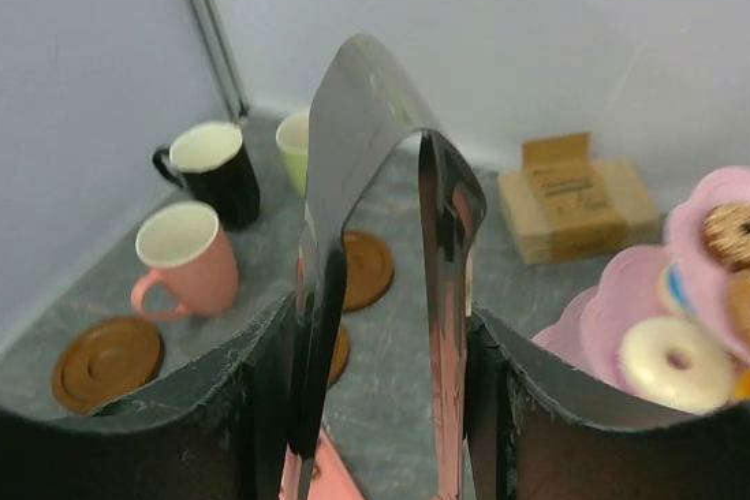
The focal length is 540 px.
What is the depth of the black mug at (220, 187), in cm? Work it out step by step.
Actual size ≈ 12.7 cm
Opposite edges: (187, 131), (244, 226)
Apparent size = √((244 − 187)² + (226 − 131)²) = 111 px
Distance from the camera = focal length × actual size ÷ apparent size = 540 × 12.7 ÷ 111 = 61.8 cm
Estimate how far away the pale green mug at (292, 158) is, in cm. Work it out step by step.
Actual size ≈ 8.3 cm
Opposite edges: (292, 114), (292, 185)
Apparent size = 185 − 114 = 71 px
Distance from the camera = focal length × actual size ÷ apparent size = 540 × 8.3 ÷ 71 = 63.1 cm
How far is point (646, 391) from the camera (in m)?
0.339
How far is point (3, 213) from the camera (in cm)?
60.7
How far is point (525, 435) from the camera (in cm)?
7.8
